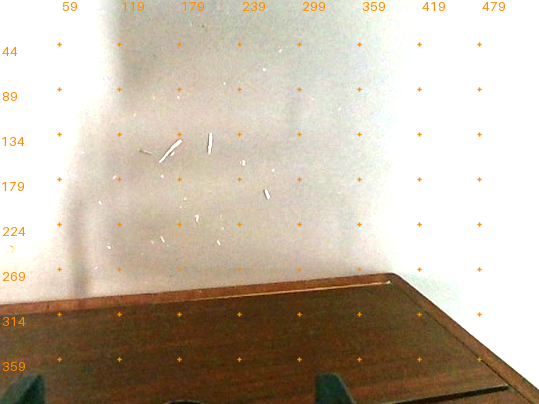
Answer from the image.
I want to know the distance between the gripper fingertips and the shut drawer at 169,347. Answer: 0.082 m
